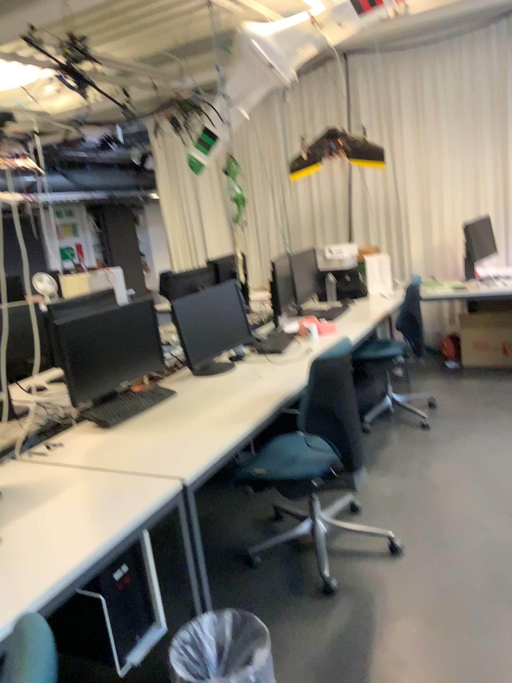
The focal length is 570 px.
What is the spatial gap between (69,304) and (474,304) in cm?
346

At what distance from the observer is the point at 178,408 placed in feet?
8.44

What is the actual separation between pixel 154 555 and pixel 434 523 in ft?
4.54

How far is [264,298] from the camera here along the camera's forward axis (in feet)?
12.6

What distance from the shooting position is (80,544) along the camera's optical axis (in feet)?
5.02

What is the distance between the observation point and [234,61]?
365cm

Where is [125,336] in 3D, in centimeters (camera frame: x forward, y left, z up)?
(259, 60, 2)

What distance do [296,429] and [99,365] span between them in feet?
3.20

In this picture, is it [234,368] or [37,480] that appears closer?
[37,480]

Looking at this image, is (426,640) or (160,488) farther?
(426,640)

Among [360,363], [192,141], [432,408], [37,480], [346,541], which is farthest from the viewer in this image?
[432,408]

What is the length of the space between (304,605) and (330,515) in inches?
22.5

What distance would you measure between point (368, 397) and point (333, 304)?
1071 mm

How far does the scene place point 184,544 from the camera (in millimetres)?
1900

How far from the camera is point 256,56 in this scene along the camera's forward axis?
3641mm

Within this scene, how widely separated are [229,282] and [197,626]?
6.54 ft

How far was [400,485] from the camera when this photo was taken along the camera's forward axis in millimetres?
3090

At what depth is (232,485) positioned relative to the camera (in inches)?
104

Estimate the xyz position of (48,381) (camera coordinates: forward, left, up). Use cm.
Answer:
(254, 93, -19)

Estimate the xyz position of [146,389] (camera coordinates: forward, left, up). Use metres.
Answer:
(2.89, 0.56, -0.25)

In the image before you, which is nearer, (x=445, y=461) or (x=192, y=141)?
(x=192, y=141)

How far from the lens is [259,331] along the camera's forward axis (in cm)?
365

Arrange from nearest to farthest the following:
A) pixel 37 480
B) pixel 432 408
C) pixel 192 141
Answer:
1. pixel 37 480
2. pixel 192 141
3. pixel 432 408
